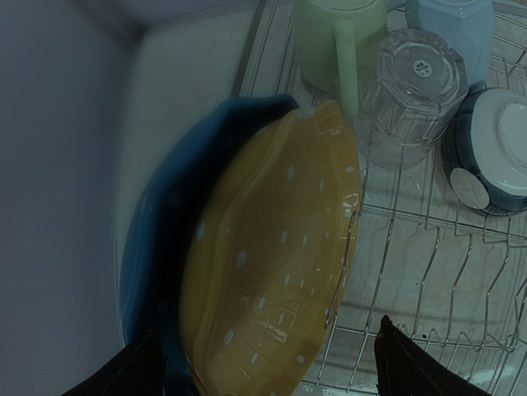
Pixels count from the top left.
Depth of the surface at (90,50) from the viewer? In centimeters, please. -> 31.0 centimeters
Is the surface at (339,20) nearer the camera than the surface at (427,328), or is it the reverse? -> the surface at (339,20)
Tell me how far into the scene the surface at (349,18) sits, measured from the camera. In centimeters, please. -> 16.0 centimeters
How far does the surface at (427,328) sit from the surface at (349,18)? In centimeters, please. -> 27.3 centimeters
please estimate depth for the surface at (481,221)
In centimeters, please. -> 23.2 centimeters
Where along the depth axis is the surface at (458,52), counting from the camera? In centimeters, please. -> 15.1 centimeters
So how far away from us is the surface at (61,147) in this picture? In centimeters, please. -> 27.8 centimeters
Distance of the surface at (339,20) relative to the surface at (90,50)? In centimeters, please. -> 33.3 centimeters
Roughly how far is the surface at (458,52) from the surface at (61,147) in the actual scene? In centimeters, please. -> 39.2 centimeters
